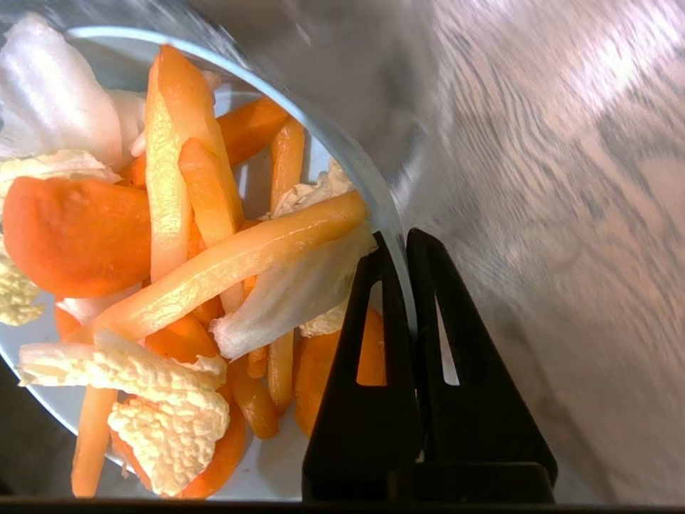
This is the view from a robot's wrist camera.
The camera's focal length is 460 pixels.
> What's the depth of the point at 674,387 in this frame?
~49.4 cm
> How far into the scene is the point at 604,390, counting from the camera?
~52.0 cm
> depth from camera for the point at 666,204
~42.4 cm
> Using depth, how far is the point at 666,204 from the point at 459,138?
~20.9 cm
